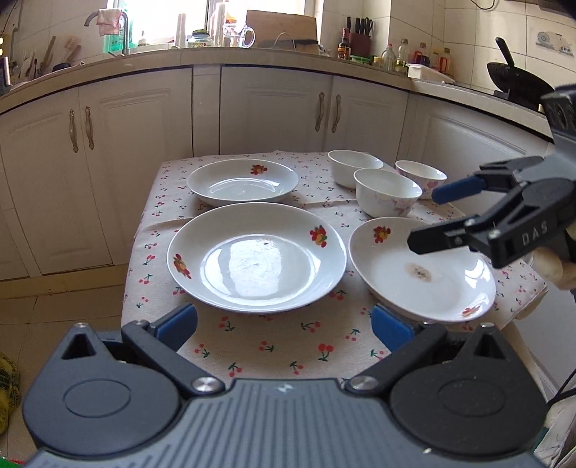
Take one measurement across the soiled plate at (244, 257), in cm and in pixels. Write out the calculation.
Physical size: about 17.4 cm
Opposite edges: (168, 250), (345, 265)
Apparent size = sqrt((345 - 168)^2 + (265 - 250)^2) = 178 px
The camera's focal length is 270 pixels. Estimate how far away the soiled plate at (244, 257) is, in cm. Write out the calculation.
Depth = focal length * physical size / apparent size = 270 * 17.4 / 178 = 26.4 cm
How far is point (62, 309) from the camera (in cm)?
77.4
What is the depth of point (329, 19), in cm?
102.3
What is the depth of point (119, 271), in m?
0.904
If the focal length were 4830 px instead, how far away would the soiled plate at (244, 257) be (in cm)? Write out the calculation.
Depth = focal length * physical size / apparent size = 4830 * 17.4 / 178 = 472.1 cm
